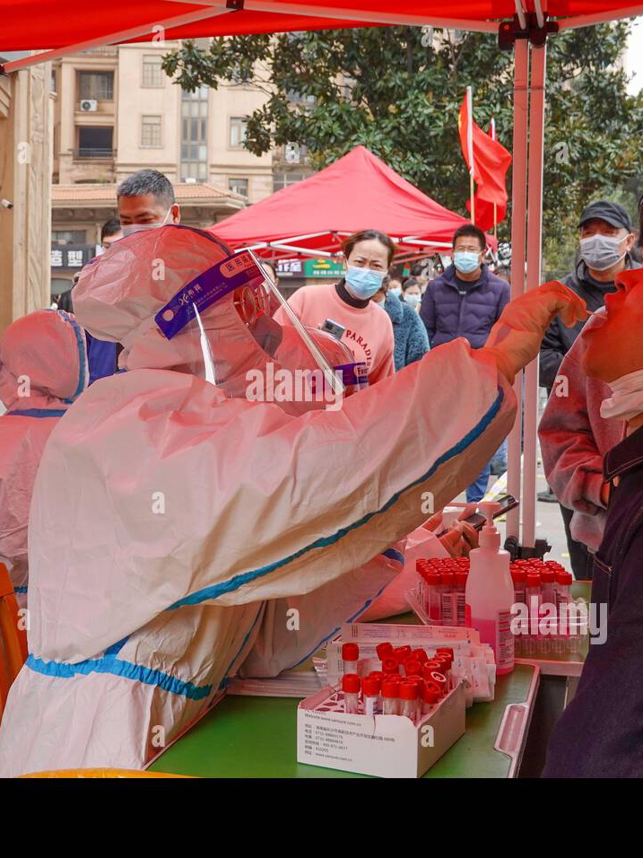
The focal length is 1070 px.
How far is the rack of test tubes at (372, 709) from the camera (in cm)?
150.2
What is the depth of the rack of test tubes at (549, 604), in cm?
219.9
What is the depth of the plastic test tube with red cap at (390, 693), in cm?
150.8
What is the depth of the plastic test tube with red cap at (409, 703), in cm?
150.3
